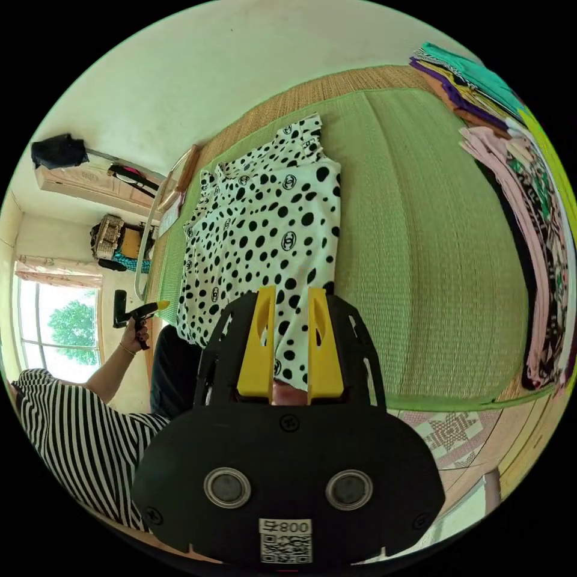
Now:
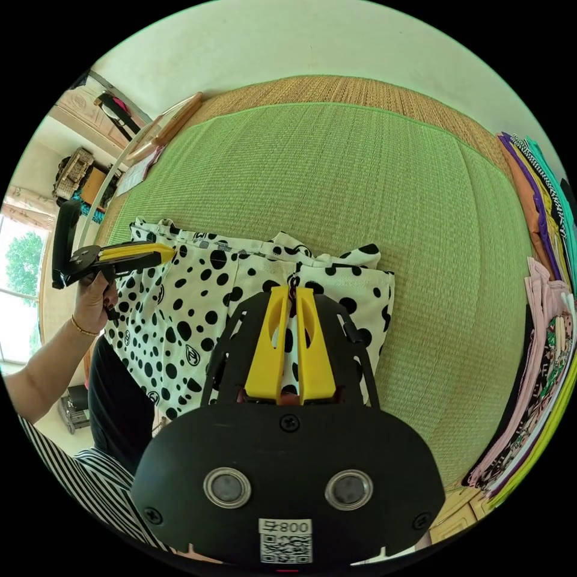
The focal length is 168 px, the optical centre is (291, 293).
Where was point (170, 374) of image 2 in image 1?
[214, 308]
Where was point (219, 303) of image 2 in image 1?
[238, 247]
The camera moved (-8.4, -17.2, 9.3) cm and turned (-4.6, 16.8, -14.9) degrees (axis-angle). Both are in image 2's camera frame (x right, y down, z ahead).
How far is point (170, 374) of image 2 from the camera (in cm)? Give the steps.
Match in image 1: (214, 308)
Lens distortion: too large to triangulate
Depth ≈ 20.0 cm
